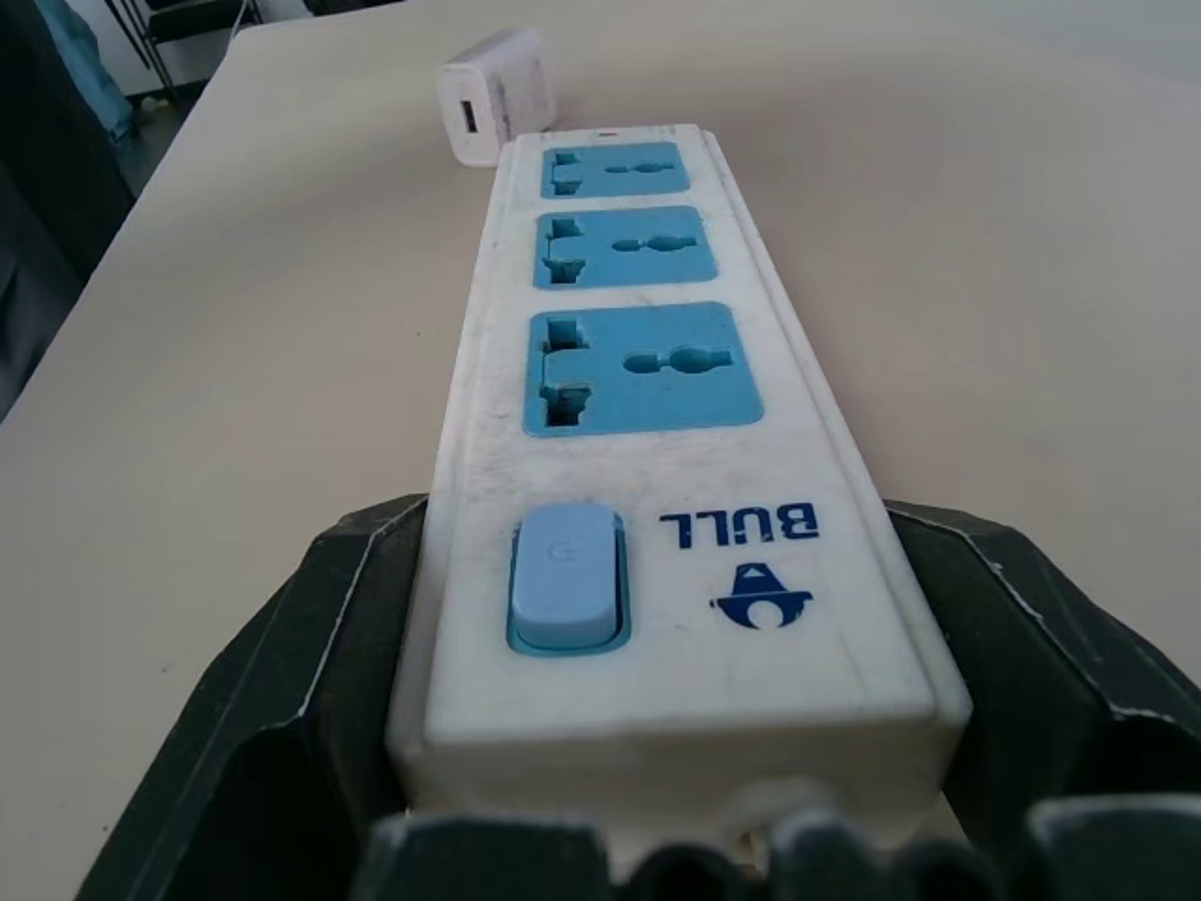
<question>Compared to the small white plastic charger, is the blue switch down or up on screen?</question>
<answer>down</answer>
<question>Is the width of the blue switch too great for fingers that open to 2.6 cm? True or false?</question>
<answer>false</answer>
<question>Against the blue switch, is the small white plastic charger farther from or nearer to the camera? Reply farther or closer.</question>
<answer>farther</answer>
